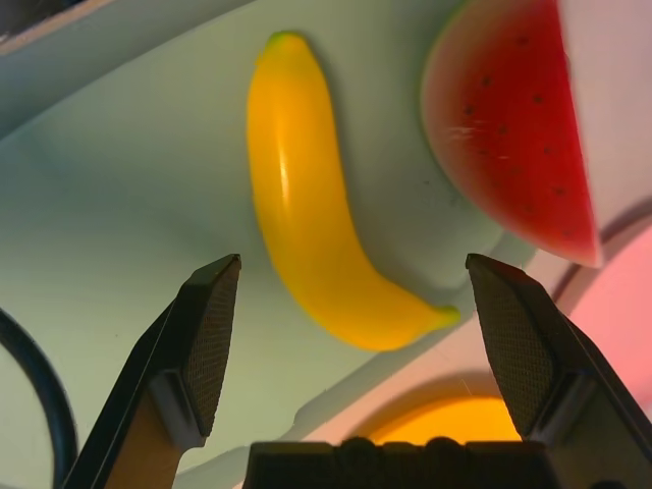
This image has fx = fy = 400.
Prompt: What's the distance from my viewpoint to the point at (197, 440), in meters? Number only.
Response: 0.090

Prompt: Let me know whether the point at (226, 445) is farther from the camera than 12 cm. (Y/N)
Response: Y

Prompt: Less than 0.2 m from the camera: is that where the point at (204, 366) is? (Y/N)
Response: Y

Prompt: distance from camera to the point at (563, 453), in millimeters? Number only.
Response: 81

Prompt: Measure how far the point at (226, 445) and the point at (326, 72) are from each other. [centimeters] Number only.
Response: 19.2

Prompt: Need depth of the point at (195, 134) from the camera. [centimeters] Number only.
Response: 15.4

